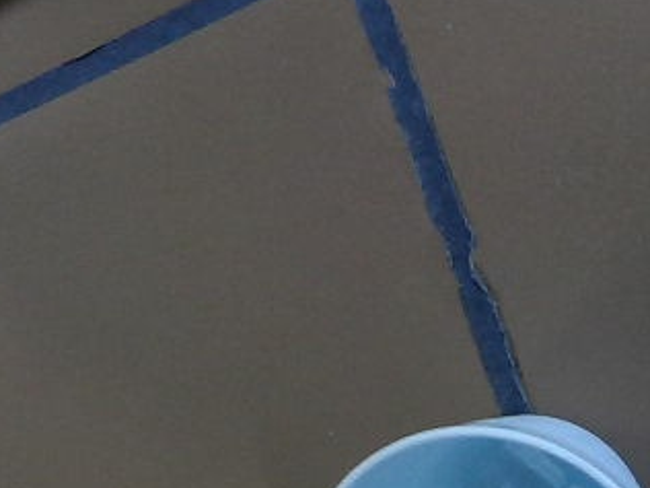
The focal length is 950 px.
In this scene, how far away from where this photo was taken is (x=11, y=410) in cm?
32.1

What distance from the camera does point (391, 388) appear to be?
0.276m

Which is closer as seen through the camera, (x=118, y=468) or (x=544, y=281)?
(x=544, y=281)

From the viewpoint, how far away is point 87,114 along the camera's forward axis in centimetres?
31.3

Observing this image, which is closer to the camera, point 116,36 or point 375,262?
point 375,262

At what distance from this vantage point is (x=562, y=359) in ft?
0.852

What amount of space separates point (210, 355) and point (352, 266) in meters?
0.054

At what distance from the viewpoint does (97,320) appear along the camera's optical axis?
12.22 inches

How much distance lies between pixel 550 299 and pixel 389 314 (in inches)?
1.82

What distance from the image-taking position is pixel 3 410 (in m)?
0.322

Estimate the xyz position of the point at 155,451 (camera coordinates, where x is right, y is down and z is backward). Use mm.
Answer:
(-53, 65, -302)

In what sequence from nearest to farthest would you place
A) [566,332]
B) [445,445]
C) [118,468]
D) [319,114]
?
[445,445] < [566,332] < [319,114] < [118,468]

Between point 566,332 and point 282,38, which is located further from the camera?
point 282,38

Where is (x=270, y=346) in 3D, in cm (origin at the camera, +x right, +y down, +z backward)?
(-1.6, 3.1, -29.0)

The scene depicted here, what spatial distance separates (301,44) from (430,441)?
0.461 feet

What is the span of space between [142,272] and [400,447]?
13.7 centimetres

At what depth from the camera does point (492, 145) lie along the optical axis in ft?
0.877

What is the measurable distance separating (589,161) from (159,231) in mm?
134

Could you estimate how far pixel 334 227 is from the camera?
0.929ft

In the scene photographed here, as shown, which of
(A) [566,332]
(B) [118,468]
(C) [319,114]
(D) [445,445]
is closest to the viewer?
(D) [445,445]

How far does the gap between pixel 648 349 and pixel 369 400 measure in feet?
0.263

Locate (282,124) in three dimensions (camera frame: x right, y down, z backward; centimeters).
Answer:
(-1.3, -3.6, -28.9)

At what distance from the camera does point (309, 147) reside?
286 millimetres
